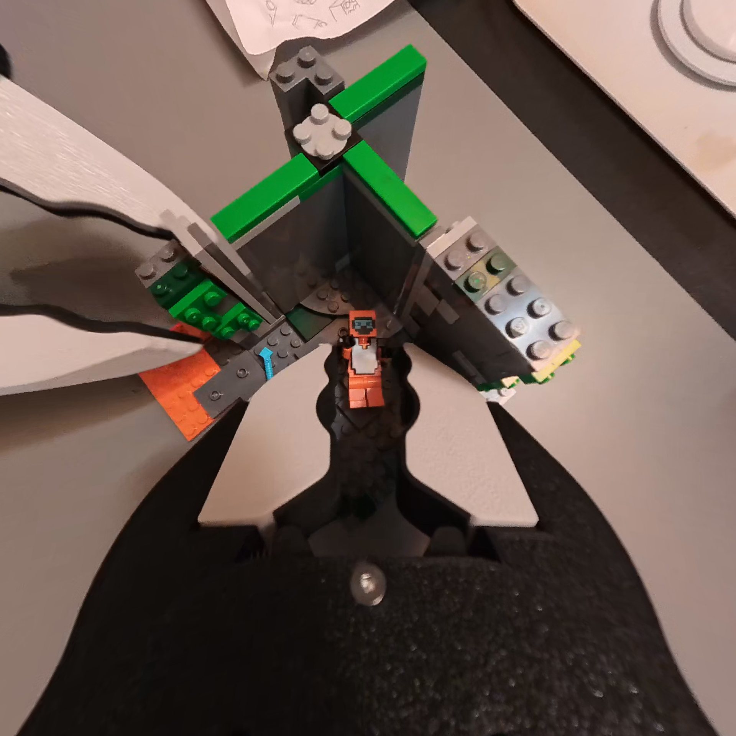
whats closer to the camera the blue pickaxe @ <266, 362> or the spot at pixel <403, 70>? The spot at pixel <403, 70>
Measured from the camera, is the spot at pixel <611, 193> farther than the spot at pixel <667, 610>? Yes
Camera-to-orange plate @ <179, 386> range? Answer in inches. 5.9 in
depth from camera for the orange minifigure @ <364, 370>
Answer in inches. 5.3 in
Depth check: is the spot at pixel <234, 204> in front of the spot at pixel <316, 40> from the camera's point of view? Yes
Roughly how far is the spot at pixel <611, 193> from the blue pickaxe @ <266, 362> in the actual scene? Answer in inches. 8.0 in
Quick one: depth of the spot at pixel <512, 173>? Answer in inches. 6.6 in
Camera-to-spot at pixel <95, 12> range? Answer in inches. 7.1 in
